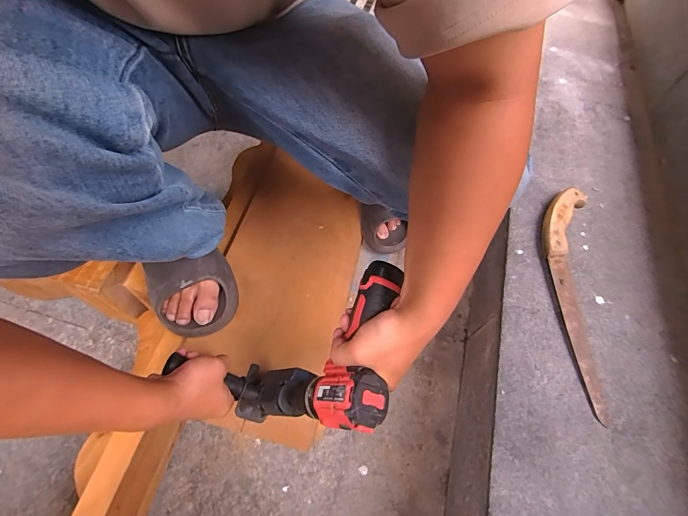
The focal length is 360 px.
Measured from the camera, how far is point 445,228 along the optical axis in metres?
0.32

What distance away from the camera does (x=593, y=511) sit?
0.44 meters

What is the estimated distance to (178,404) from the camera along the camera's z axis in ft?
1.28

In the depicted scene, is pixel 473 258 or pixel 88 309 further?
pixel 88 309

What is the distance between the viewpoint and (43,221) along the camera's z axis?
0.665 ft

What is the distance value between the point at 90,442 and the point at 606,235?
91.6 centimetres

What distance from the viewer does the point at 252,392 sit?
20.02 inches

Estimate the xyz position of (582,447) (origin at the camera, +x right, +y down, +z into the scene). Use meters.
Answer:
(0.317, 0.253, 0.475)

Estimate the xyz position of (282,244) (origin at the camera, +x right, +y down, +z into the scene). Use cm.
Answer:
(-11.7, -2.5, 67.7)

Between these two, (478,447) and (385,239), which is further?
(385,239)

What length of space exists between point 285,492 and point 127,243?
0.48m

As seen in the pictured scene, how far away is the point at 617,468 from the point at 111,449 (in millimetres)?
656

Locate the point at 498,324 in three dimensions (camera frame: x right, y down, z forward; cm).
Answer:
(24.8, 10.7, 57.1)

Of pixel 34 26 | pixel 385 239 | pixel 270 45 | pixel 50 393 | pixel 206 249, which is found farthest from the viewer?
pixel 385 239

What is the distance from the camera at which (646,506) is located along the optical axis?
445mm

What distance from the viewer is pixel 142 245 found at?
1.173ft

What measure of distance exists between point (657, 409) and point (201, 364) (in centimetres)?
62.5

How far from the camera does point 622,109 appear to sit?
0.86m

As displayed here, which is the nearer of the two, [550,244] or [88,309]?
[550,244]

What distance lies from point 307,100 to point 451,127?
160 millimetres

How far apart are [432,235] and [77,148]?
0.27m

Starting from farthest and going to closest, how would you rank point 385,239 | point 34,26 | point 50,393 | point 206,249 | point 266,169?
1. point 385,239
2. point 266,169
3. point 206,249
4. point 50,393
5. point 34,26

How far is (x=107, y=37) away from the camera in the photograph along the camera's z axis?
0.747 ft
